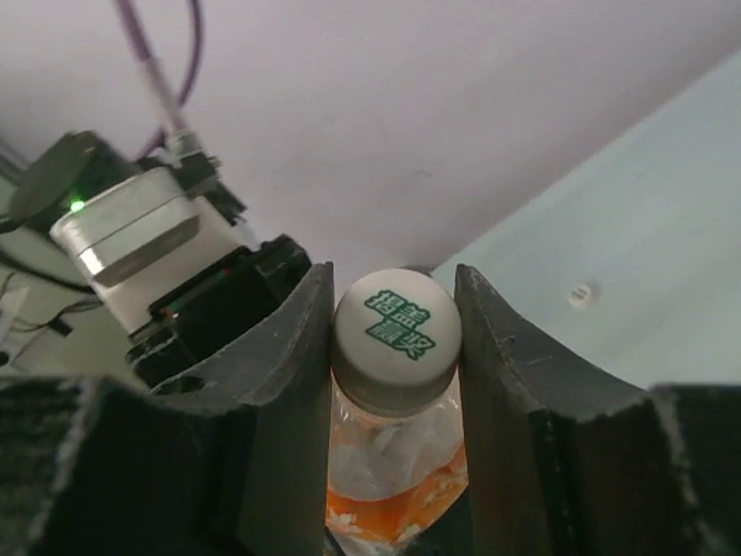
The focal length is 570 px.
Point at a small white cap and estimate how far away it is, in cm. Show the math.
Pixel: (396, 320)
Opposite edges: (396, 269), (396, 417)
Size in the image = 417 - 269 = 148 px
Actual size ≈ 3.1 cm
Distance from the camera = focal length · actual size / size in the image = 570 · 3.1 / 148 = 11.9 cm
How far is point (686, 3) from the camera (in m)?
0.82
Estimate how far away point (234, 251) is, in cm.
25.4
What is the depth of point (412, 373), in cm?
11.3
